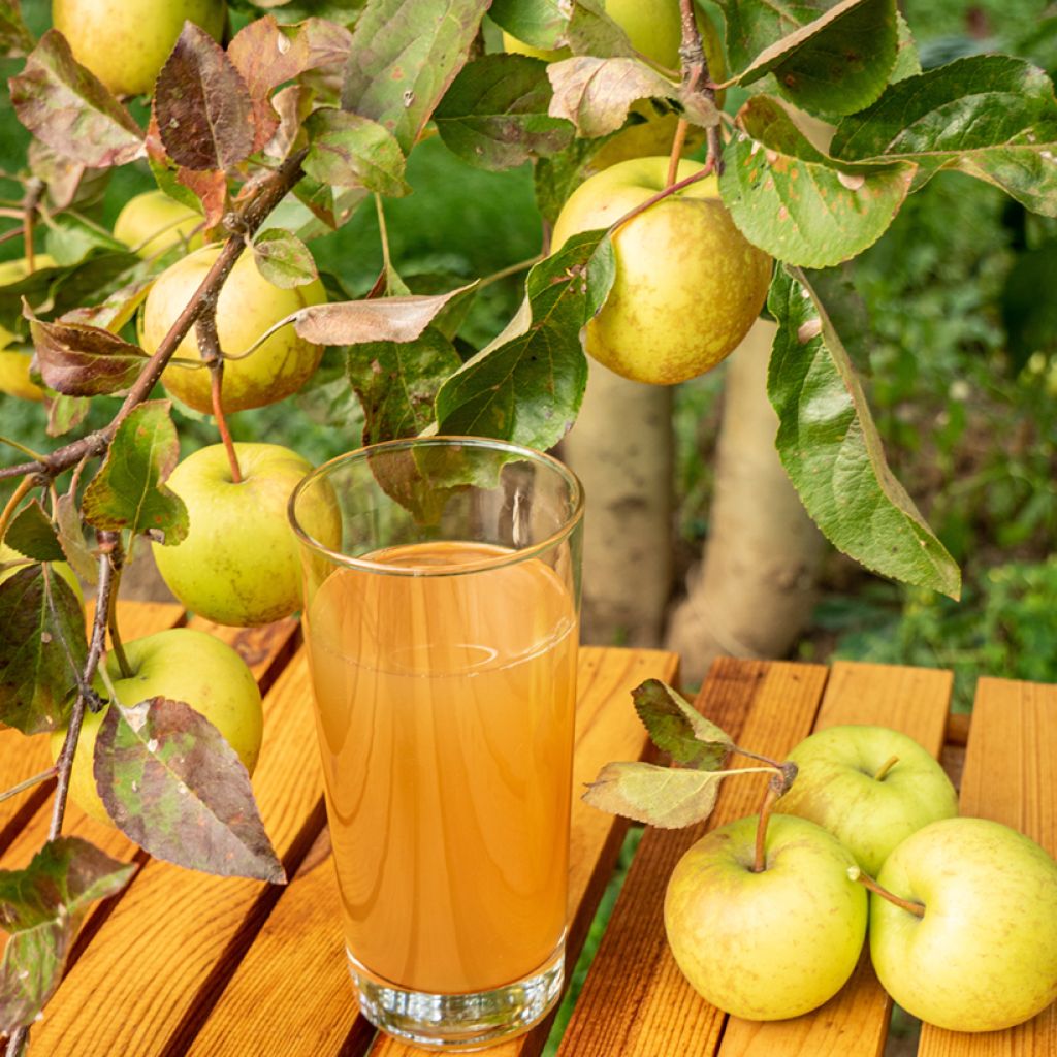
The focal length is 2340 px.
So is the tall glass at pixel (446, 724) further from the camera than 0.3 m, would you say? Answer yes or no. Yes
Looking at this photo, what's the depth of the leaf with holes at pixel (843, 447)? In this image, the depth of the leaf with holes at pixel (843, 447) is roughly 0.591 m.
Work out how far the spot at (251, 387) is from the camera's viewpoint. The range from the camera to the spot at (251, 387) is 0.639 m.
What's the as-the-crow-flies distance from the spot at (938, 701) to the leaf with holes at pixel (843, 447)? The straight-line distance between the spot at (938, 701) and the leaf with holes at pixel (843, 447) is 0.274 m.
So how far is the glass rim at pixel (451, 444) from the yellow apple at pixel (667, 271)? Straight-line distance, the glass rim at pixel (451, 444) to the yellow apple at pixel (667, 271): 0.084 m.
